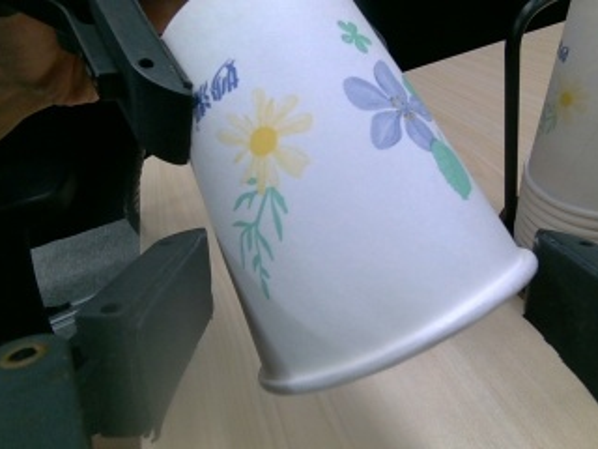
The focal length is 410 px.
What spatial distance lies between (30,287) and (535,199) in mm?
395

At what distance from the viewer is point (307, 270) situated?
0.068m

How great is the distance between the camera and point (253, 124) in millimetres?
73

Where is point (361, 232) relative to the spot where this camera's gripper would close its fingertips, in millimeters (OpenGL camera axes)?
(-8, 5, 46)

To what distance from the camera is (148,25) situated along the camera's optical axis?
85mm

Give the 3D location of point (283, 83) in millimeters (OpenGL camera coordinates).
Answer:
(-3, 25, -71)

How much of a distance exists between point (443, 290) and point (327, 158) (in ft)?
0.094

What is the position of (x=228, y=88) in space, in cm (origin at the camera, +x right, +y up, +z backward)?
(-1.3, 2.5, -7.5)

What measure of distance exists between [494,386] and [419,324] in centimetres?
13.6

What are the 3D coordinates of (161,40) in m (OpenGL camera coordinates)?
(-0.028, 0.039, -0.087)

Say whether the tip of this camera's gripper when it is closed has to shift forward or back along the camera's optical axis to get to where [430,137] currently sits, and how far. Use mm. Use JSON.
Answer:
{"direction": "back", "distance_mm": 39}

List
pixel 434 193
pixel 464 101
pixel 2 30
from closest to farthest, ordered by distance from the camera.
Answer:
pixel 434 193 → pixel 2 30 → pixel 464 101

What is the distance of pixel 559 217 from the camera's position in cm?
17.1

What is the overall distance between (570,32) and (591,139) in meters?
0.041

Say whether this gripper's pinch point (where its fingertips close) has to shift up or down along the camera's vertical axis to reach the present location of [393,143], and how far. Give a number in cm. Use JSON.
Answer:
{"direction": "up", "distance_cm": 2.0}

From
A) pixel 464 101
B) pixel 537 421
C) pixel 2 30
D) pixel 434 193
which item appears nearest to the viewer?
pixel 434 193

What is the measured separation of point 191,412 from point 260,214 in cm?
15.8

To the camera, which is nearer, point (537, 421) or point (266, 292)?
point (266, 292)

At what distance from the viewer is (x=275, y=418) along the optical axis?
18.2cm

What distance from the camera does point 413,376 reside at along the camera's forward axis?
182 mm

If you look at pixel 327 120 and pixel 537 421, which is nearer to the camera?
pixel 327 120

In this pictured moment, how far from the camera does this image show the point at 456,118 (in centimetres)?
36.4

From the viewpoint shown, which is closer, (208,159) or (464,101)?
(208,159)

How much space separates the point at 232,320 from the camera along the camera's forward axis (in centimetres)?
23.5

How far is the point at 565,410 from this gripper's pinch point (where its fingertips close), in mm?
120

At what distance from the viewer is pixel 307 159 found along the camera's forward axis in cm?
6.9

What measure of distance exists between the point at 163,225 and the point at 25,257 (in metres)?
0.121
